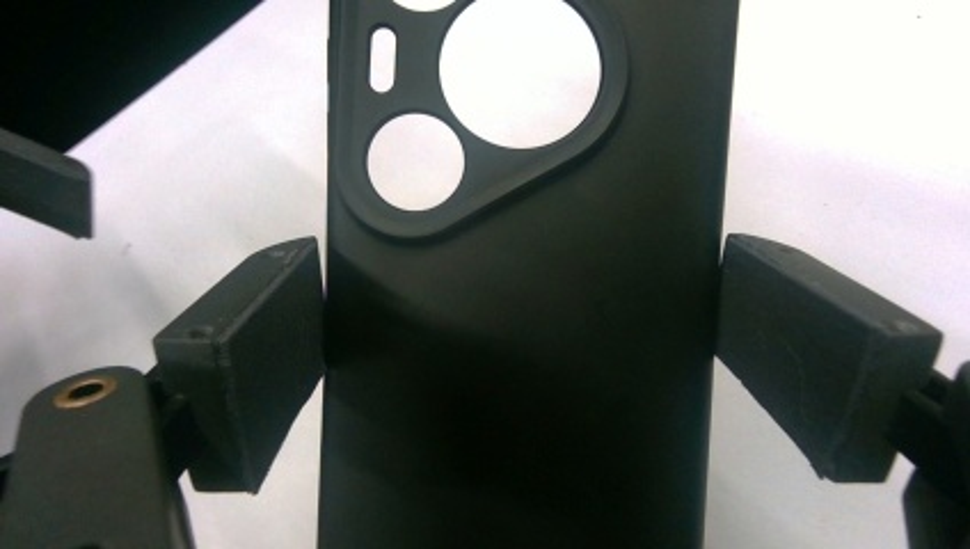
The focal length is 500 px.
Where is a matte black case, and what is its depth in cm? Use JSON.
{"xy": [522, 298], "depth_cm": 8.2}
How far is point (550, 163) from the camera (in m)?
0.085
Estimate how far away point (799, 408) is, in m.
0.072
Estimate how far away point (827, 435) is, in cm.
6.7
